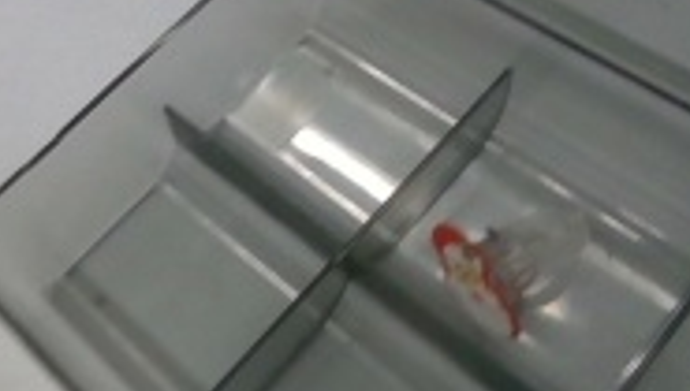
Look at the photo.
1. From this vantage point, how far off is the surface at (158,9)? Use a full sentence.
The distance from the camera to the surface at (158,9) is 24.5 cm.
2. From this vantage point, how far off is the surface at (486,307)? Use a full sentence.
The distance from the camera to the surface at (486,307) is 19.5 cm.
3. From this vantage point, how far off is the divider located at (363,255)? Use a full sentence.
The distance from the camera to the divider located at (363,255) is 19.0 cm.
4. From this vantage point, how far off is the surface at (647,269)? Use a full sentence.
The distance from the camera to the surface at (647,269) is 19.8 cm.
